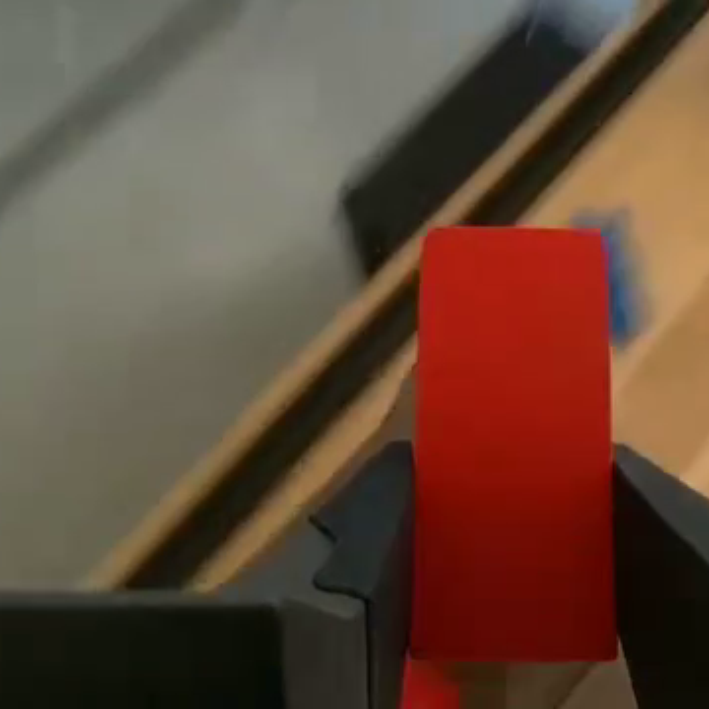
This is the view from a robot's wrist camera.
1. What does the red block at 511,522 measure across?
28 mm
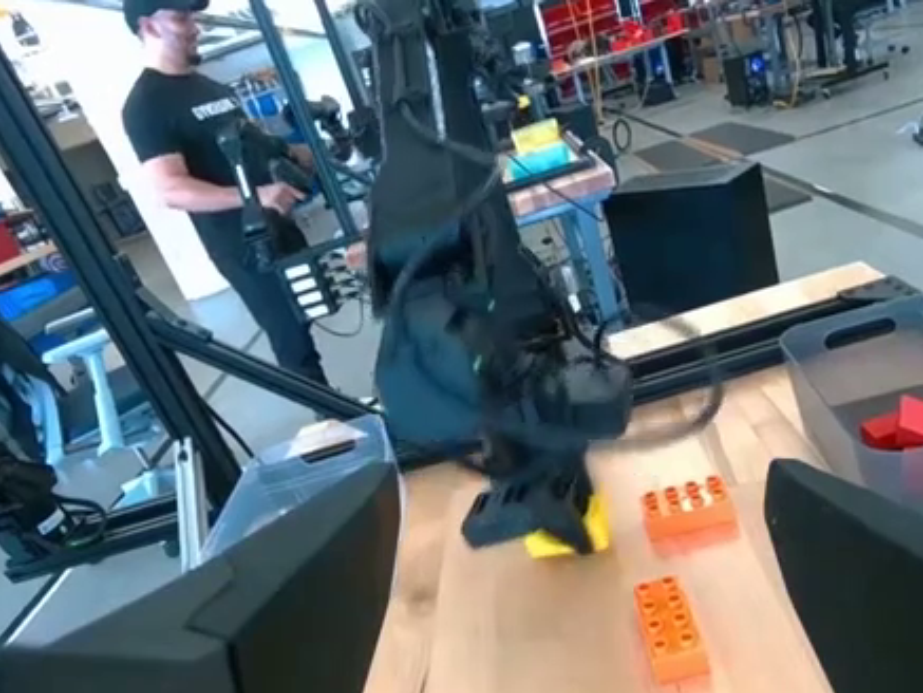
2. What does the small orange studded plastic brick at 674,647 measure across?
32 mm
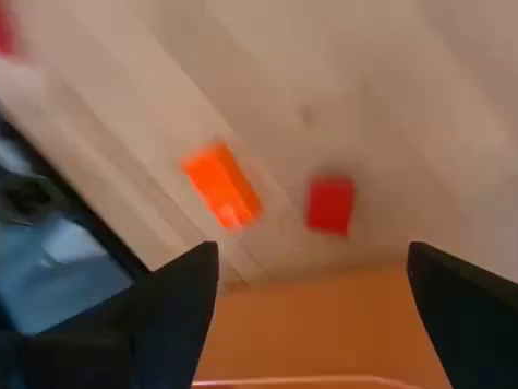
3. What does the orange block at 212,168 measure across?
36 mm
